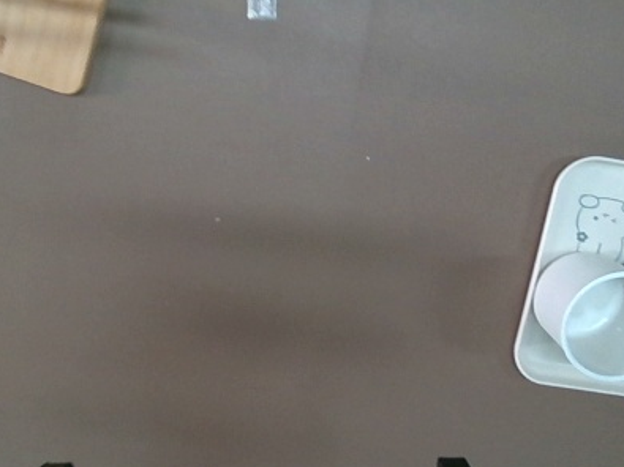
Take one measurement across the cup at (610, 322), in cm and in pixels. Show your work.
Actual span ≈ 10.4 cm
Endpoints: (610, 381), (612, 261)
Span in pixels = √((612 − 610)² + (381 − 261)²) = 120 px
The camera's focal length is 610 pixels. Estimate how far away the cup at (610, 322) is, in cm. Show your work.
Distance = focal length × actual span / span in pixels = 610 × 10.4 / 120 = 52.9 cm
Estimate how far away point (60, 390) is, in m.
0.60
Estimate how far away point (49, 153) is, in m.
0.55
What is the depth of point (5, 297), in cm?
57.9
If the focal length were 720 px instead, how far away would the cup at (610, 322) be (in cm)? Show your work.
Distance = focal length × actual span / span in pixels = 720 × 10.4 / 120 = 62.4 cm
